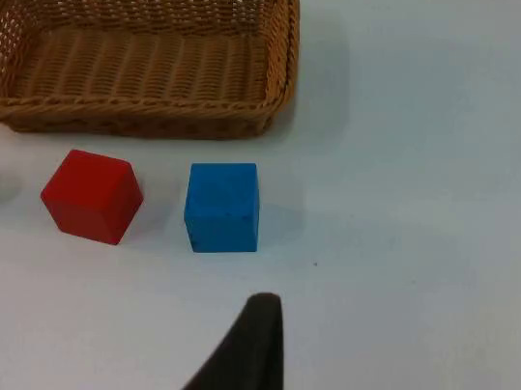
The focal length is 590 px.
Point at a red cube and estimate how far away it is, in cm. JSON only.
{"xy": [93, 197], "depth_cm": 42.6}
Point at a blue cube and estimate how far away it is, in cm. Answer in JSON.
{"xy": [221, 207], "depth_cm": 41.7}
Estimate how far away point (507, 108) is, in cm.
55.2
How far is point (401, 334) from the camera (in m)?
0.409
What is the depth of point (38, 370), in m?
0.395
